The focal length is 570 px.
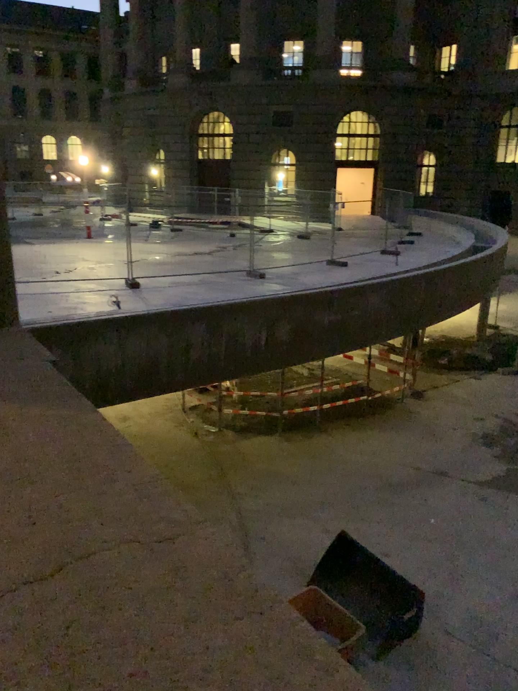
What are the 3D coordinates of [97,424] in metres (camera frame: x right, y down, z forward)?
(-0.32, 0.17, 1.14)

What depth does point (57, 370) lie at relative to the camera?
4.79 feet

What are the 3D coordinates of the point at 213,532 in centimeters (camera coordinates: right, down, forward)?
(-6, 27, 81)

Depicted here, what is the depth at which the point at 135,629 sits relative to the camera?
2.05ft

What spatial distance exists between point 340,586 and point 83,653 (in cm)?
30

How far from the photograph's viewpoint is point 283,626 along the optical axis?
644 mm

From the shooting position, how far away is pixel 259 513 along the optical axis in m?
0.91

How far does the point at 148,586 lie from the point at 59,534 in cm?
17

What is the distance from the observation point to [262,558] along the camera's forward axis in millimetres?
769

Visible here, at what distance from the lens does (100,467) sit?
0.96 m

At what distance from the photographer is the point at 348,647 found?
24.9 inches

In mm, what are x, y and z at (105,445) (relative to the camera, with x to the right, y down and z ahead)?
(-279, 197, 1047)

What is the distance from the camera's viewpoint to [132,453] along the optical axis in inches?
40.7

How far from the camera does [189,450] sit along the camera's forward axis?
112 cm
